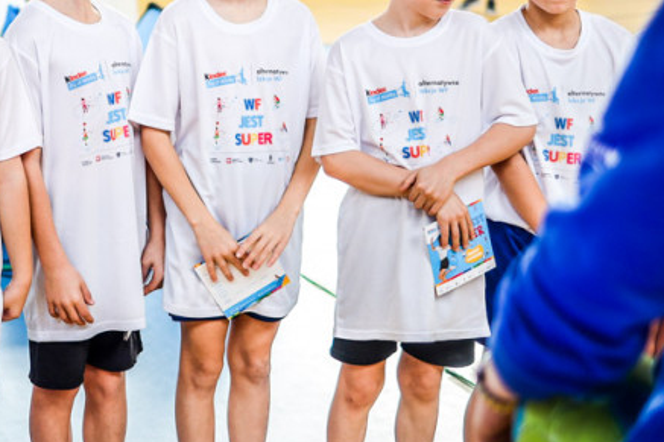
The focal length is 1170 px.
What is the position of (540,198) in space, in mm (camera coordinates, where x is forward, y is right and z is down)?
(3022, 518, -61)

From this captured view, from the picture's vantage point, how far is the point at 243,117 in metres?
2.88

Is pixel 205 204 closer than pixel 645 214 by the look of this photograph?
No

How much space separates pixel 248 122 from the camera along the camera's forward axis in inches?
113

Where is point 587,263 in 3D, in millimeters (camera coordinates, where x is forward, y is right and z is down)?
(1045, 217, 35)

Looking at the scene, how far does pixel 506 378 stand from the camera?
114 centimetres

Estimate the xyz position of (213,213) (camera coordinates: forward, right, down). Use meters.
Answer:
(2.89, -0.29, -0.02)

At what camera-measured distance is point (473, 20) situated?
2993 millimetres

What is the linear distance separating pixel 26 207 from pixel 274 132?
0.65 meters

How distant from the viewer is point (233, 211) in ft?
9.49

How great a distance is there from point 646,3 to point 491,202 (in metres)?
10.7

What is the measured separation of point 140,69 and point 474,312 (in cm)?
101

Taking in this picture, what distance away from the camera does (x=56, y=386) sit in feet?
9.15

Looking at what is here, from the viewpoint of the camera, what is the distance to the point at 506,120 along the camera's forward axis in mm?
2911

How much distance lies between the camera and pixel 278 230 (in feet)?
9.36

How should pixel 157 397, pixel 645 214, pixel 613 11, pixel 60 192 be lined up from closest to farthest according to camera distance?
pixel 645 214 → pixel 60 192 → pixel 157 397 → pixel 613 11

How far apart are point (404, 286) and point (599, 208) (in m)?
1.83

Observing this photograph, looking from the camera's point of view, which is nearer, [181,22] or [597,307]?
[597,307]

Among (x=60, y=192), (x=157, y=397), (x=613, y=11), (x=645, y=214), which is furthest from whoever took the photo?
(x=613, y=11)

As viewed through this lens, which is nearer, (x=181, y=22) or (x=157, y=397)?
(x=181, y=22)

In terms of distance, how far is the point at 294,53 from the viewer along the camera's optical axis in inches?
115

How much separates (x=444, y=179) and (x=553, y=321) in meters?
1.74

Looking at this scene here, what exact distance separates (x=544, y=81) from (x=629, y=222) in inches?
83.7
